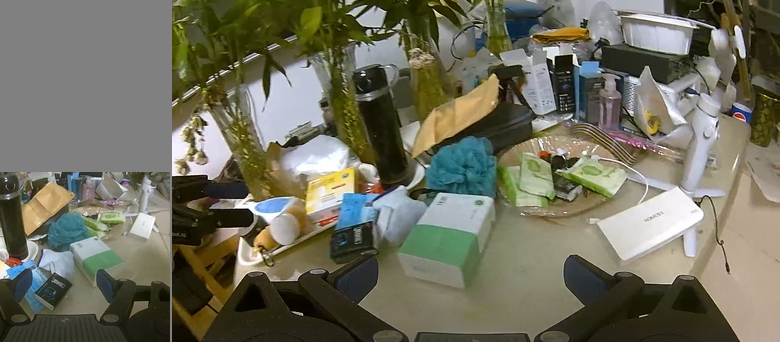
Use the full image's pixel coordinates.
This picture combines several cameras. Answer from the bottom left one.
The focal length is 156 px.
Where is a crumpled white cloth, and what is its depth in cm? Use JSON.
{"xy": [57, 262], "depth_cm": 37.3}
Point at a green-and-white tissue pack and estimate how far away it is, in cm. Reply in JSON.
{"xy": [95, 256], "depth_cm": 37.8}
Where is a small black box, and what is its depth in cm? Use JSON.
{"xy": [53, 290], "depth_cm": 30.5}
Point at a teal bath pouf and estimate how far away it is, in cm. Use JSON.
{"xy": [68, 230], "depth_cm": 43.8}
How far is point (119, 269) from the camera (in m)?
0.367
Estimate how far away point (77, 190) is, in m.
0.783
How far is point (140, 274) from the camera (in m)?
0.387
